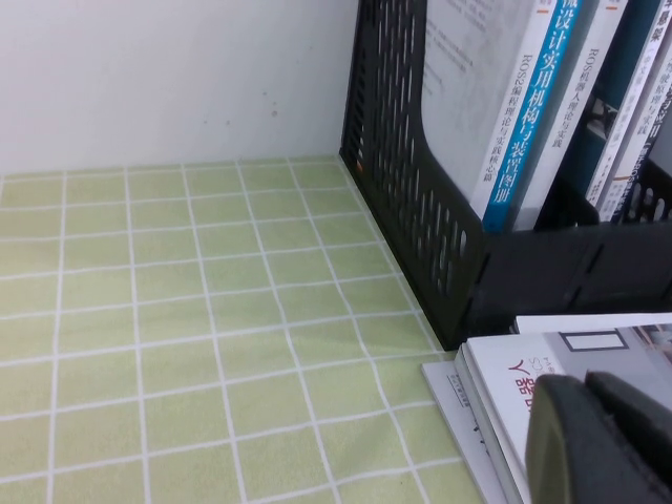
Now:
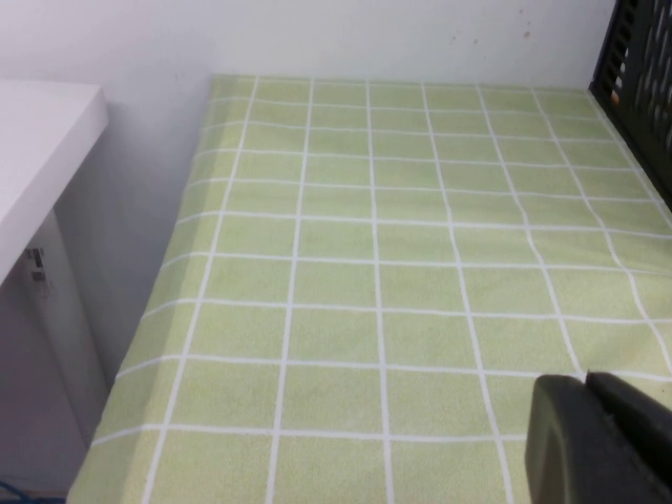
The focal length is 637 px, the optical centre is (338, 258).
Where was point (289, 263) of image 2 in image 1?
[47, 418]
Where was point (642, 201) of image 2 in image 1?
[384, 276]
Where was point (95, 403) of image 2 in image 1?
out of view
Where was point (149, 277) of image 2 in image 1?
out of view
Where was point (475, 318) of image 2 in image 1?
[238, 443]
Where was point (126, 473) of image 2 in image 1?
out of view
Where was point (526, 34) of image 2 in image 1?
[274, 112]
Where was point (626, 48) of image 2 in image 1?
[362, 124]
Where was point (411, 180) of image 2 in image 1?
[174, 288]
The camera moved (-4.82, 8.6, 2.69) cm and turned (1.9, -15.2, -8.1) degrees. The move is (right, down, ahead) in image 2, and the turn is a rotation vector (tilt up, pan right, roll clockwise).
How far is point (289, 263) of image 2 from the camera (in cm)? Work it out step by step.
In image 1: (47, 418)
Lens distortion: small
With the camera's turn undone = (47, 418) rotated by (-1.9, 15.2, 8.1) degrees = (212, 398)
Parallax in y = 398 - 263 = 135 px
Pixels from centre = 398 - 258 = 140 px
Depth = (focal length · move down - pixels from centre · move ahead) / parallax = (637 · 8.6 - 140 · 2.69) / 135 = (5478.2 - 376.6) / 135 = 5101.6 / 135 = 37.8 cm
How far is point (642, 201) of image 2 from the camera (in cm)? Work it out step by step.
In image 1: (384, 276)
Lens distortion: small
With the camera's turn undone = (384, 276) rotated by (-1.9, 15.2, 8.1) degrees = (556, 318)
Parallax in y = 318 - 201 = 117 px
Pixels from centre = 318 - 258 = 60 px
Depth = (focal length · move down - pixels from centre · move ahead) / parallax = (637 · 8.6 - 60 · 2.69) / 117 = (5478.2 - 161.4) / 117 = 5316.8 / 117 = 45.4 cm
